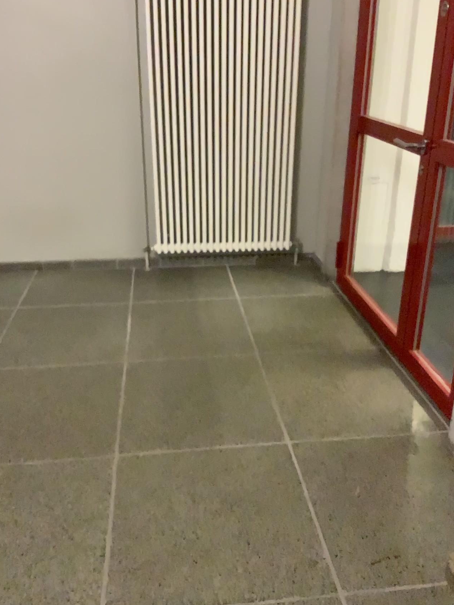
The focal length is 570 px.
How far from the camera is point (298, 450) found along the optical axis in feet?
7.42

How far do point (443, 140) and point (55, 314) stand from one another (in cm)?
229

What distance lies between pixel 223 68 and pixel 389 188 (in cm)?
133

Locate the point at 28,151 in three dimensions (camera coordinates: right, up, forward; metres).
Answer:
(-1.31, 1.00, 3.73)

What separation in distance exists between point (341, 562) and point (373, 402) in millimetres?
921

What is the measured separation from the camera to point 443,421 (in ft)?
7.84

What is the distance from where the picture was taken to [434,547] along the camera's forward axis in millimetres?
1833

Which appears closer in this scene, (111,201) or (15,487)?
(15,487)

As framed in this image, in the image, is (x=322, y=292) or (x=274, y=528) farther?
(x=322, y=292)

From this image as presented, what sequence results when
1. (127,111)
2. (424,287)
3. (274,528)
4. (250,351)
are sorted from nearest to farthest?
(274,528)
(424,287)
(250,351)
(127,111)

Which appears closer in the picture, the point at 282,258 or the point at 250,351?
the point at 250,351

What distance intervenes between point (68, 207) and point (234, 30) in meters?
1.59

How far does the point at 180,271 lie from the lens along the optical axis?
3.99m

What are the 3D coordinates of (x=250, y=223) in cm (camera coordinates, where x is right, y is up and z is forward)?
(16, 56, 400)

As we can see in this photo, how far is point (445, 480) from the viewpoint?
6.93ft

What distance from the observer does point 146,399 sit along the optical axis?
2.58m

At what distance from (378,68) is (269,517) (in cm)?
271

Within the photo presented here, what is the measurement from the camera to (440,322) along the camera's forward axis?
334 centimetres

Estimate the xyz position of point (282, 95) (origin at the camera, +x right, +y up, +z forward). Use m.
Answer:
(0.36, 1.35, 3.67)

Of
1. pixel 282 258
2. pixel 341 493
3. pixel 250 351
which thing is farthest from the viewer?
pixel 282 258

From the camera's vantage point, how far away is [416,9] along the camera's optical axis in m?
3.33

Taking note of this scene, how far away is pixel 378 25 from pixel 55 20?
1.95 m

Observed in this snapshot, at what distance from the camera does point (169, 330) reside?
10.5ft
